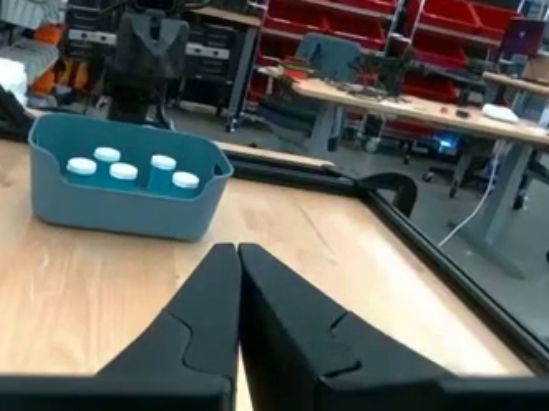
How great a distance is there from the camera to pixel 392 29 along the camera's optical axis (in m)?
4.653

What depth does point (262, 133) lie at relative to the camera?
180.00 inches

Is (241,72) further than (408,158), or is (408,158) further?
(408,158)

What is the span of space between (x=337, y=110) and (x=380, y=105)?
1.069 feet

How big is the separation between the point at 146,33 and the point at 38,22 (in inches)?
94.88

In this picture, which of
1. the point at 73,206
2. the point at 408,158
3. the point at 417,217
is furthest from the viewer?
the point at 408,158

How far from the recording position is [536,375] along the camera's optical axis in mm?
490

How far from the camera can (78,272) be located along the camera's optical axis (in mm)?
435

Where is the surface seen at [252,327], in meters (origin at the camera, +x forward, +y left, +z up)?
(0.088, 0.004, -0.019)

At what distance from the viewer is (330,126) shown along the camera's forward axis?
3001 mm

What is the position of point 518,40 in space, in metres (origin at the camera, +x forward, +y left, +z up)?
(4.325, -1.808, 1.254)

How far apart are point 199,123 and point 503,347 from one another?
13.350 ft

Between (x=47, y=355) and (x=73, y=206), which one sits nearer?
(x=47, y=355)

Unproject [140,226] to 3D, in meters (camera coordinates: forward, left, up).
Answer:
(0.513, 0.132, -0.020)

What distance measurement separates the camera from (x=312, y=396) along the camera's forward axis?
6.4cm

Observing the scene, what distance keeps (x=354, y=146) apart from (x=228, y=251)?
496.0cm

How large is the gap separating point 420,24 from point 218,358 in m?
4.971

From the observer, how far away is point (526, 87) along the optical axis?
11.913 ft

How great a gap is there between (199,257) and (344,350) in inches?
18.27

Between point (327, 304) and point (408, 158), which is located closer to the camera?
point (327, 304)

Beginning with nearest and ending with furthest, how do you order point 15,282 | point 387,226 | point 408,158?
point 15,282 < point 387,226 < point 408,158

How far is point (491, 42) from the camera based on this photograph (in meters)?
4.685

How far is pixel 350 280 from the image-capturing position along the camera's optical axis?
56.5cm
